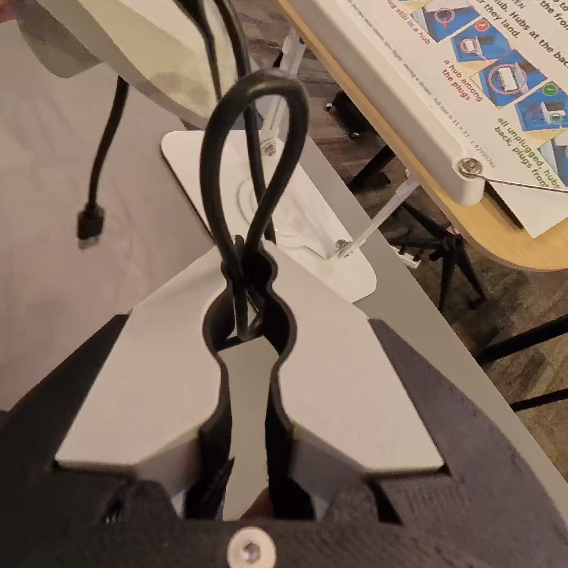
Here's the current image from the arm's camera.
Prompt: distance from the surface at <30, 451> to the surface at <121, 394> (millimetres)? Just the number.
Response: 16

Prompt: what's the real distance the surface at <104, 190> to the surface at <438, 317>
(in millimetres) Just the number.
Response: 367

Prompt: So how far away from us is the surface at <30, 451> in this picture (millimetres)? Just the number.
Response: 62

